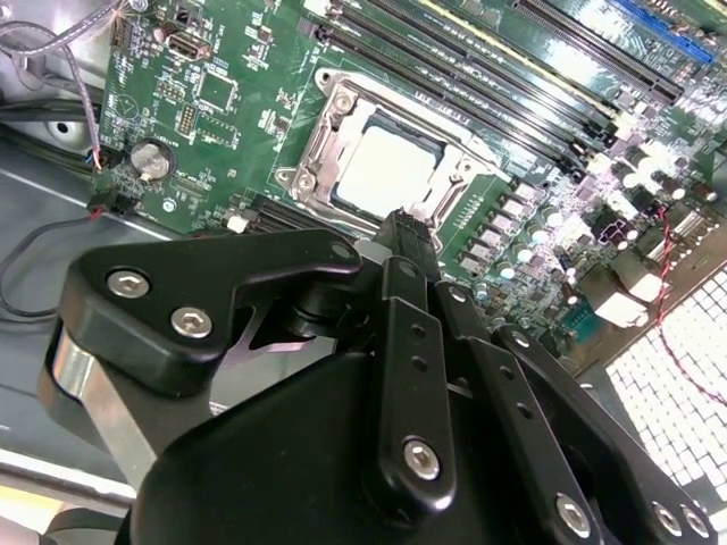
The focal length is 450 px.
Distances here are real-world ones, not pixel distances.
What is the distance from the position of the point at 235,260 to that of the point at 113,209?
19.1 centimetres

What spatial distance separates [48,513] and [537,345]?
13.78 inches

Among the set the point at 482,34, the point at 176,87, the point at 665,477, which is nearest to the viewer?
the point at 665,477

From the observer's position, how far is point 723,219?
22.5 cm

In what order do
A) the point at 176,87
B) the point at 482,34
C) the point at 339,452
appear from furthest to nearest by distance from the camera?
the point at 176,87
the point at 482,34
the point at 339,452

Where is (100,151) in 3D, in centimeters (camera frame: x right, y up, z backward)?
(-13.6, 6.2, -23.2)

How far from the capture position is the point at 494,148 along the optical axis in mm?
225

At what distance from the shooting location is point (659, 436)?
212 millimetres

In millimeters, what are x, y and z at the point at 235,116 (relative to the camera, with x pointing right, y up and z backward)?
(-63, 77, -223)

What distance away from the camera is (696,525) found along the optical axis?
0.081 metres

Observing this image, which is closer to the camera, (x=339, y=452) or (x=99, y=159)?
(x=339, y=452)

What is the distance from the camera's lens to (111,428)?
70 millimetres

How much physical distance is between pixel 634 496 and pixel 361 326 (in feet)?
0.209

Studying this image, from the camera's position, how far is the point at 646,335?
0.241 m

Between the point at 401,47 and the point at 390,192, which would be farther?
the point at 390,192

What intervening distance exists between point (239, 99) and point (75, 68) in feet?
0.229

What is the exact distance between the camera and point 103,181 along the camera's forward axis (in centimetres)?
24.7

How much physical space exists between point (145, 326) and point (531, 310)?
25.7 centimetres

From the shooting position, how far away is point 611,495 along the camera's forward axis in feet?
0.282

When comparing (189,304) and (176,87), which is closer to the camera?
(189,304)

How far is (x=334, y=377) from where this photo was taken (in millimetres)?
82

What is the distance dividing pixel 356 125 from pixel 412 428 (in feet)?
0.572

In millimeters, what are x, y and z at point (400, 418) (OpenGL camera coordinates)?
(6, -23, -69)
